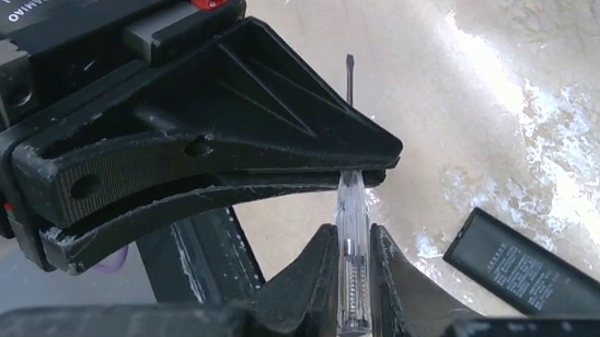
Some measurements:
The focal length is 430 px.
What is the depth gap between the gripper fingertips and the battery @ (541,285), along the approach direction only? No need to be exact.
0.05 metres
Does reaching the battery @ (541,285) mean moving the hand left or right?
Right
